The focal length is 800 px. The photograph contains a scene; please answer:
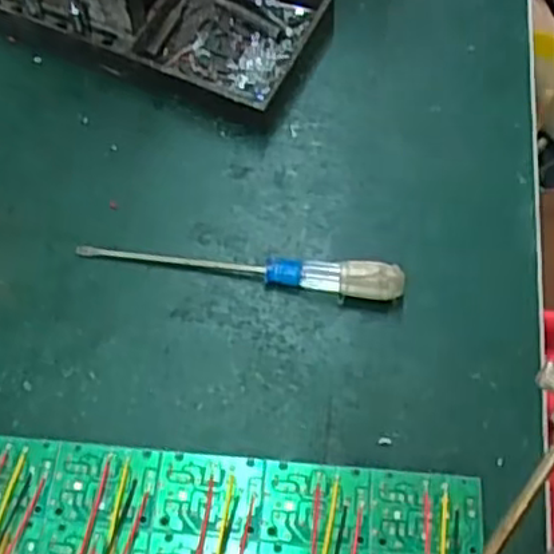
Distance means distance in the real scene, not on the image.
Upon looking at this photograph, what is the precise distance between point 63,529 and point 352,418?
10.5cm

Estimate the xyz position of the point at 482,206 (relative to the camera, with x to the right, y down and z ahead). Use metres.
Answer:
(0.084, -0.029, 0.329)

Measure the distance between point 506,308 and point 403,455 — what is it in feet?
0.231

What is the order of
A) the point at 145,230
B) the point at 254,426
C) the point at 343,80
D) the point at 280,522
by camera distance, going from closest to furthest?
the point at 280,522 → the point at 254,426 → the point at 145,230 → the point at 343,80

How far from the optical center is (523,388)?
11.52 inches

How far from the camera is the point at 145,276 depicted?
1.032ft

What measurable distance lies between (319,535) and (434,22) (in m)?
0.243

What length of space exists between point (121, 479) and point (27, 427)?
0.047m

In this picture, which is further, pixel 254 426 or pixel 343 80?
pixel 343 80

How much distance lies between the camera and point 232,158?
0.341 metres

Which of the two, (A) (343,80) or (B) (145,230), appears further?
(A) (343,80)

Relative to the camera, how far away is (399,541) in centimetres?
25.9

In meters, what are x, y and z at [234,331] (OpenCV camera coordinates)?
(-0.016, 0.021, 0.306)

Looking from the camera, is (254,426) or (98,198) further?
(98,198)

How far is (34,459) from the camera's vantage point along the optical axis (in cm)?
26.9

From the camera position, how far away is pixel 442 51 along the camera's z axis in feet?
1.219

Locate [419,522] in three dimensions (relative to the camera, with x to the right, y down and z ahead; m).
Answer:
(0.045, 0.078, 0.261)

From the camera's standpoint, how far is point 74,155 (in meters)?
0.342

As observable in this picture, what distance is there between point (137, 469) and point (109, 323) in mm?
62

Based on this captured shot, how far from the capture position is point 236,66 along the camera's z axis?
0.357m

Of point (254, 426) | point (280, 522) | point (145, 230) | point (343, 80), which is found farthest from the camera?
point (343, 80)

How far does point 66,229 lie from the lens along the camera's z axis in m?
0.325

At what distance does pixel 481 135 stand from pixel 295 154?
0.268 feet
